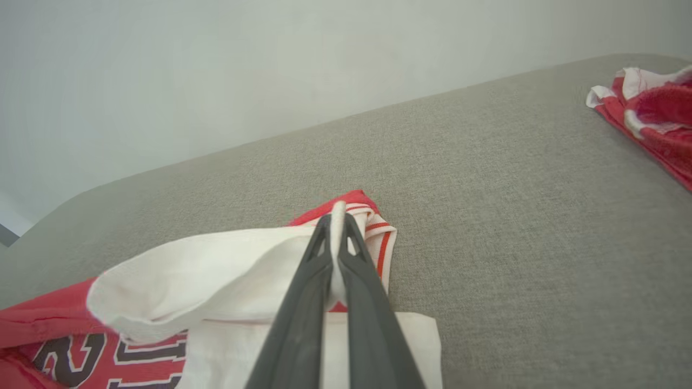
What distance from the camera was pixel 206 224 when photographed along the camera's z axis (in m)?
0.26

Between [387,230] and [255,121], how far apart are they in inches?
19.61

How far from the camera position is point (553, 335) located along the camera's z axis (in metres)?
0.12

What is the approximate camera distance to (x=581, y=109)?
0.740 feet

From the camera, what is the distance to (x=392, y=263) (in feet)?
0.54

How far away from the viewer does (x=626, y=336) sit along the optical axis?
0.353ft

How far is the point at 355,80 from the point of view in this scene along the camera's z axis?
500 mm

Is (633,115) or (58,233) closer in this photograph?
(633,115)

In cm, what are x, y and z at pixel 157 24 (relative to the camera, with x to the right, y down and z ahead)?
(-34.9, -34.9, 46.5)

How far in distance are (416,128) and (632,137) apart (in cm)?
17.0

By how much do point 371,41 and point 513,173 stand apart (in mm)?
389

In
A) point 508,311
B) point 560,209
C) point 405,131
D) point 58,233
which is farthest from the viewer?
point 58,233

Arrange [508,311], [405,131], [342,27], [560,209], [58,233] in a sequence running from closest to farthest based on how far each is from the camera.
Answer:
1. [508,311]
2. [560,209]
3. [405,131]
4. [58,233]
5. [342,27]

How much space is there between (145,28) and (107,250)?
1.468 feet

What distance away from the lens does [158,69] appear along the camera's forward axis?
0.51 meters

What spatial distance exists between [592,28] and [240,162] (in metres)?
0.60

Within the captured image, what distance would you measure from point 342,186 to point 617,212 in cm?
18.5

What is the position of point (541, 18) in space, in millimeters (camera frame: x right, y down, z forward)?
(315, -318, 410)

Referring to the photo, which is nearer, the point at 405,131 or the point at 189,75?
the point at 405,131

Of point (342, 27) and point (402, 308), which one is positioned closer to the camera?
point (402, 308)

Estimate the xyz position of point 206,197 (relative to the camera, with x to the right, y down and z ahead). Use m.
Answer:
(-0.160, -0.019, 0.298)

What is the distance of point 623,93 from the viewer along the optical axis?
0.667ft

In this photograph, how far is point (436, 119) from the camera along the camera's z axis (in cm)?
28.6
